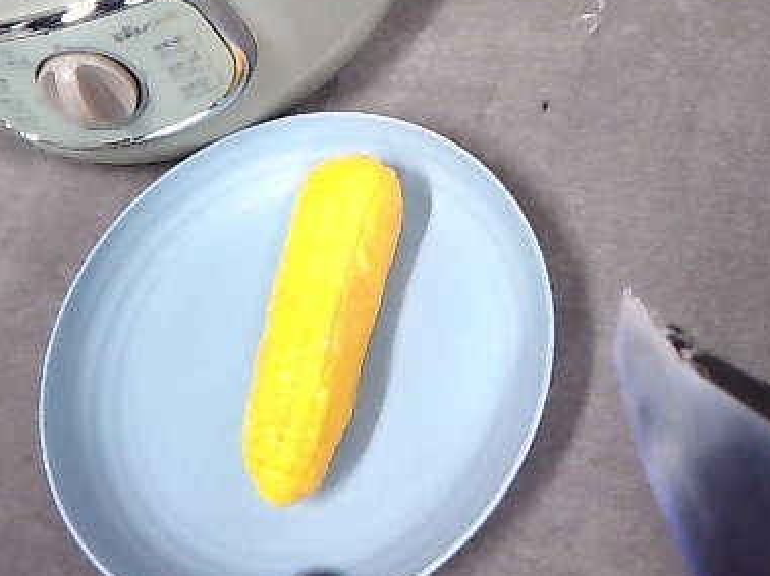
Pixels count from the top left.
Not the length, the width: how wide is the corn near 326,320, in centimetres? 3.8 centimetres
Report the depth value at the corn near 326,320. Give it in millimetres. 321 millimetres
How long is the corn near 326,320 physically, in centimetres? 13.1 centimetres
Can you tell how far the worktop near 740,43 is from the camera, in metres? 0.367 metres
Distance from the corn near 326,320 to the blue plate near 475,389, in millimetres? 58 millimetres
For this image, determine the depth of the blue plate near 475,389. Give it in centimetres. 32.2 centimetres
